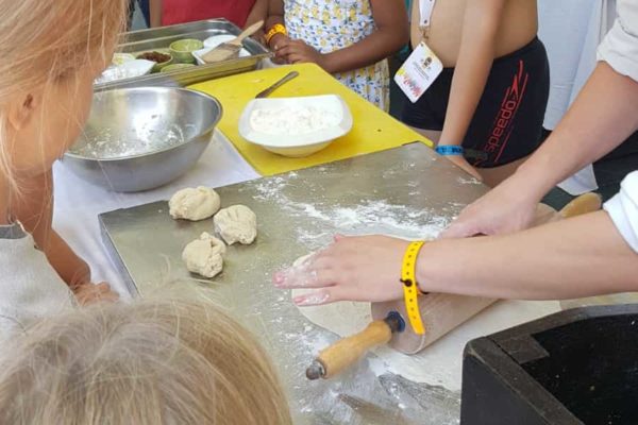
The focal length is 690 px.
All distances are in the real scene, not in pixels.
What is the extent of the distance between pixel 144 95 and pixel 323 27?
0.81 metres

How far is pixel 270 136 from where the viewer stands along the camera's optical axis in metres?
1.44

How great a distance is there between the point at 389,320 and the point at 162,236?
0.46 meters

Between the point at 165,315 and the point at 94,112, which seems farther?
the point at 94,112

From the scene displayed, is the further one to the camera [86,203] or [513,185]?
[86,203]

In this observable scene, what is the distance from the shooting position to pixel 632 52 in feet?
3.43

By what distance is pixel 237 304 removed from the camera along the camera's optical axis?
3.37ft

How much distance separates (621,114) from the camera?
108 cm

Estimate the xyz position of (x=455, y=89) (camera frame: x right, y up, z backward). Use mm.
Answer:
(315, 283, -1594)

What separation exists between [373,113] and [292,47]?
559 millimetres

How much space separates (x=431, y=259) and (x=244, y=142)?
0.71 m

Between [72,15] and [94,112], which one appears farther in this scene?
[94,112]

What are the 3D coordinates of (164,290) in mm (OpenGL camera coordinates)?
(-148, -75, -659)

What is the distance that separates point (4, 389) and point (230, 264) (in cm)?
63

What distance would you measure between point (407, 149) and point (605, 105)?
45 centimetres

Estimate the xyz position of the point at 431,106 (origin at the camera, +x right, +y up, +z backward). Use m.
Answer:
(0.30, 0.28, -1.84)

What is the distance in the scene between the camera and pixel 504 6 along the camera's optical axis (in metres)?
1.55

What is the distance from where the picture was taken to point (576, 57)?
2.77 metres

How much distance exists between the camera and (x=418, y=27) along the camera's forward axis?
173 cm

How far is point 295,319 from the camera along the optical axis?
1.00 meters

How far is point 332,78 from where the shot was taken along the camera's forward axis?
183 centimetres

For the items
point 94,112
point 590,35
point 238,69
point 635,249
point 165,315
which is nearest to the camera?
point 165,315

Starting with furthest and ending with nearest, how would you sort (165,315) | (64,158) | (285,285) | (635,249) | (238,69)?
(238,69) → (64,158) → (285,285) → (635,249) → (165,315)
